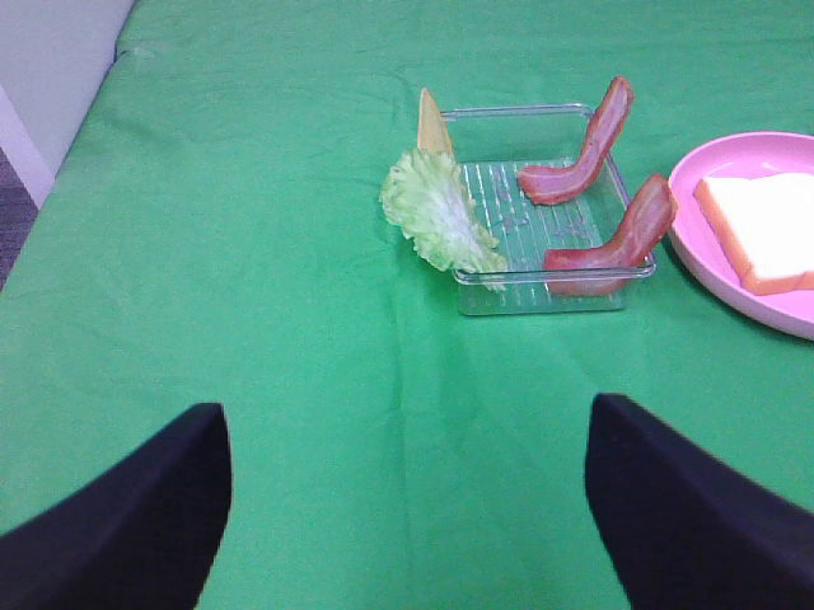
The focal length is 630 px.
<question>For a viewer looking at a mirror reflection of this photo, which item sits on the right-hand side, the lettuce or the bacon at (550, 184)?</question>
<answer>The lettuce</answer>
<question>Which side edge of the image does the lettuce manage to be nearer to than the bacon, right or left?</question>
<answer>Left</answer>
